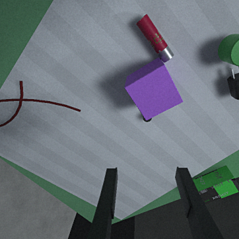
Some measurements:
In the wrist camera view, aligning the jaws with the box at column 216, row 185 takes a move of 163 millimetres to the right and 201 millimetres down.
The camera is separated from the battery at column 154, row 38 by 207 millimetres.
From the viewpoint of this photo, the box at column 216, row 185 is 321 millimetres away.
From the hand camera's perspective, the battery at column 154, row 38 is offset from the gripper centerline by 75 millimetres up.
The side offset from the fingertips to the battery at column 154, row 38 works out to 21 millimetres to the right.
